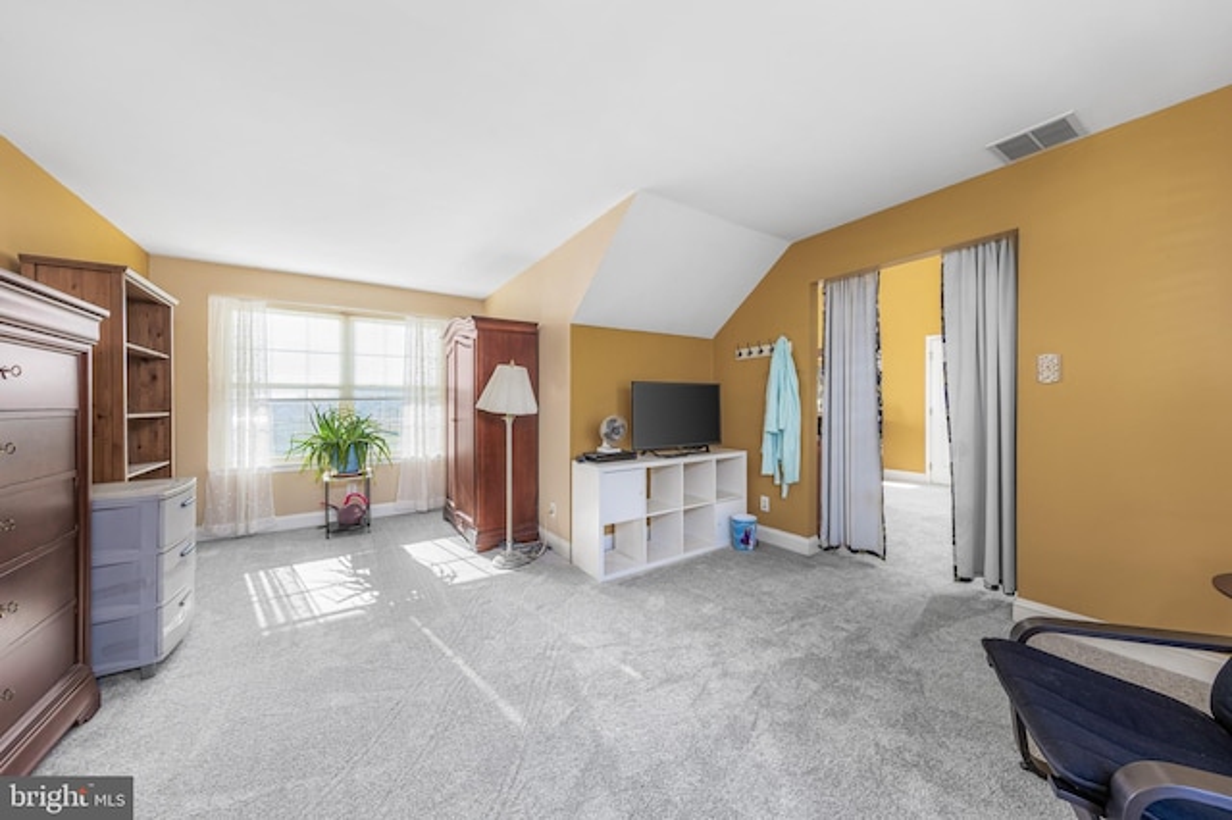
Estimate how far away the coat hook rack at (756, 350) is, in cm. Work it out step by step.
Opposite edges: (734, 353), (773, 349)
Real span ≈ 35.5 cm
Span in the image = √((773 - 734)² + (353 - 349)²) = 39 px
Focal length ≈ 430 px
Depth = focal length × real span / span in the image = 430 × 35.5 / 39 = 391.4 cm
